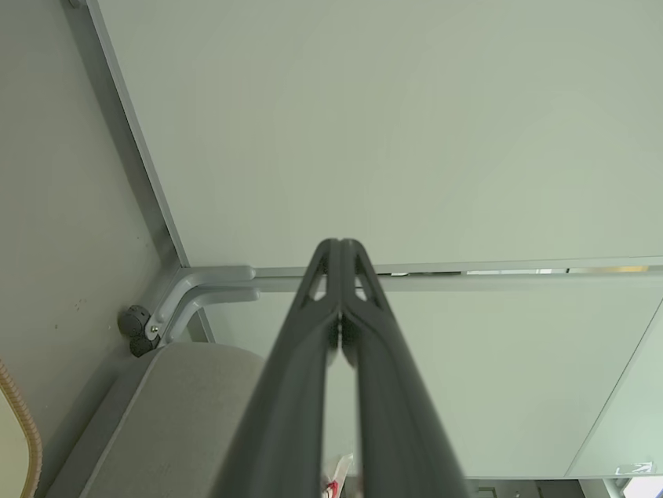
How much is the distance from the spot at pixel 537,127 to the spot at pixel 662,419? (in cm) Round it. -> 107cm
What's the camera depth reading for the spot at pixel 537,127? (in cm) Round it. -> 74cm
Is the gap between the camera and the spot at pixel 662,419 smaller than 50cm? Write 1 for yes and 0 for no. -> 0
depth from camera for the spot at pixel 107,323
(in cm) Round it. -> 77cm
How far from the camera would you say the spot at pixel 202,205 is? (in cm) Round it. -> 85cm
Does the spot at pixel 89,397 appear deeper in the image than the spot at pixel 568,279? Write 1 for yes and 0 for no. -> 0
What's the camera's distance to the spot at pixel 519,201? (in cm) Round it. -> 82cm
